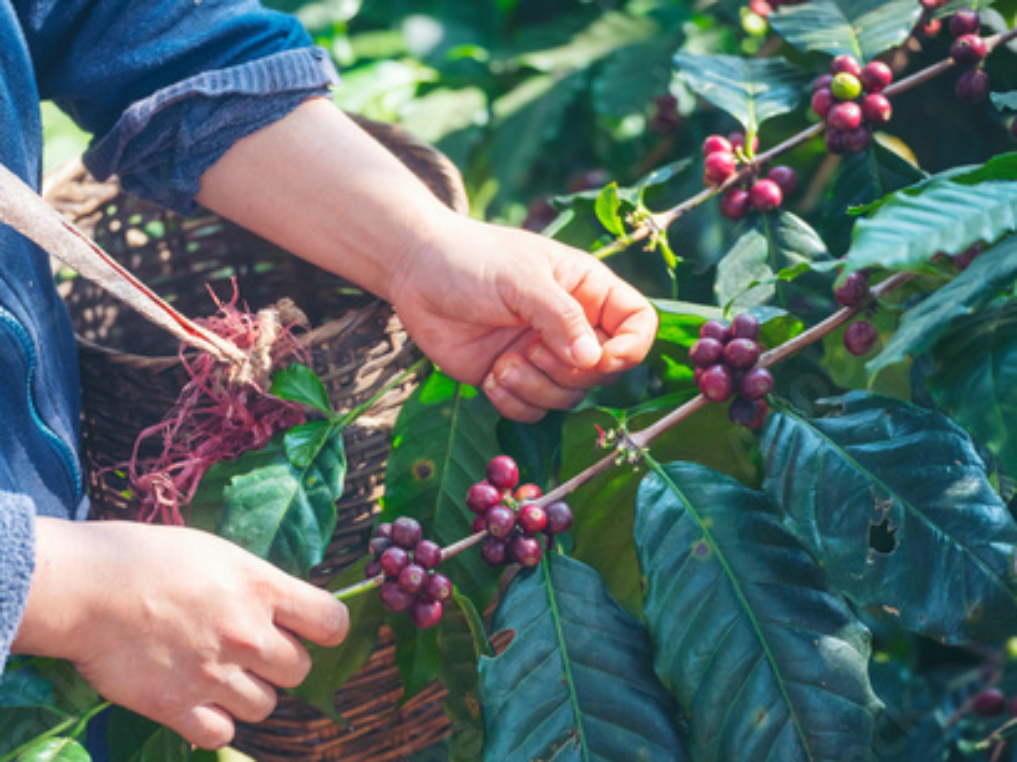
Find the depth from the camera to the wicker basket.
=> Around 98.1 centimetres.
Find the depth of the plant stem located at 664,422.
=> Around 89.6 centimetres.
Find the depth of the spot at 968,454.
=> Around 82.9 centimetres.
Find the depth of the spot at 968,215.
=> Around 77.2 centimetres.
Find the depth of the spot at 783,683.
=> Around 81.8 centimetres.
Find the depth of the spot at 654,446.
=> Around 92.6 centimetres.
